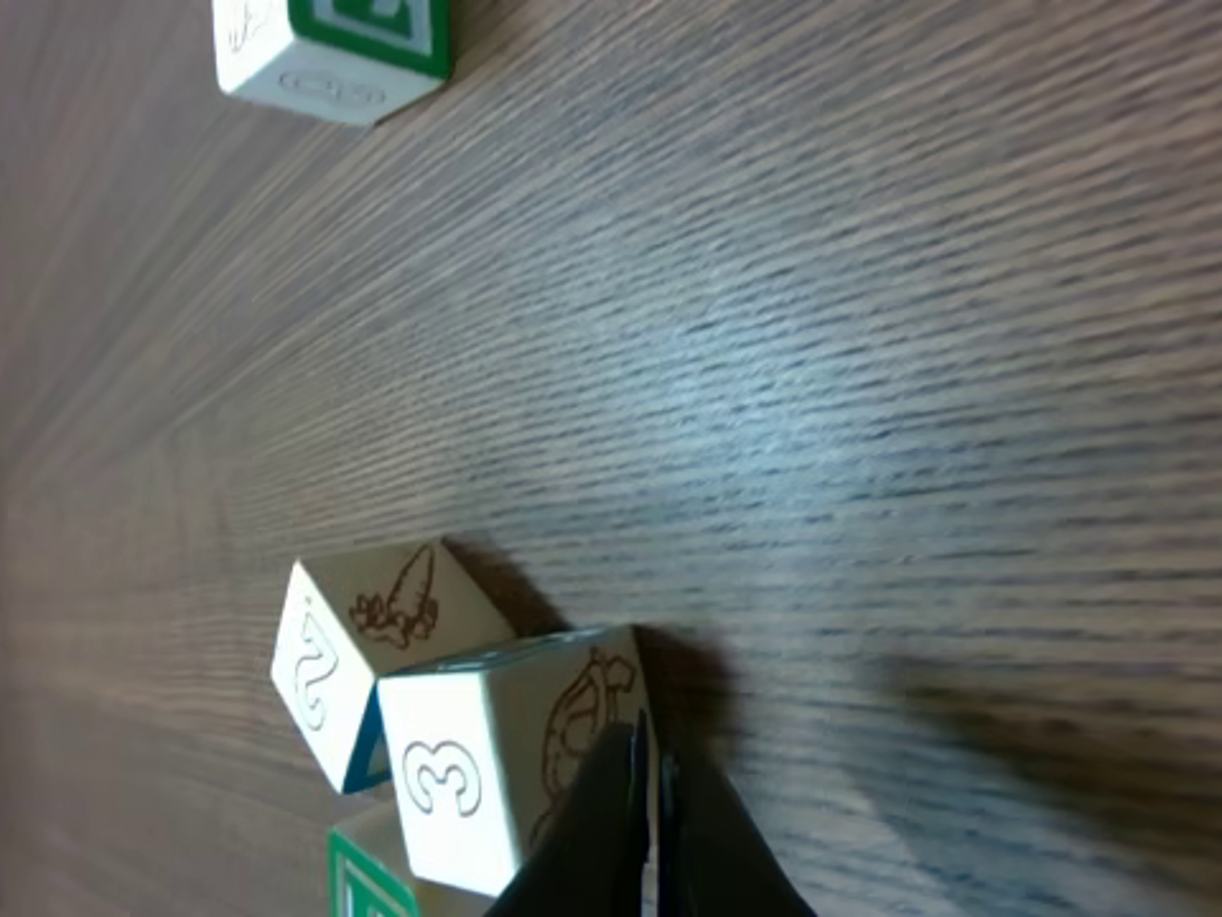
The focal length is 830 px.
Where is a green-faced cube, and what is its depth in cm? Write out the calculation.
Pixel: (329, 59)
Edge pixels: (217, 62), (449, 62)
Apparent size = 449 - 217 = 232 px
Actual size ~ 4.1 cm
Distance = focal length * actual size / apparent size = 830 * 4.1 / 232 = 14.7 cm
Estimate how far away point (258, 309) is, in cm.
21.7
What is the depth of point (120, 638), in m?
0.331
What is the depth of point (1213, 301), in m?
0.075
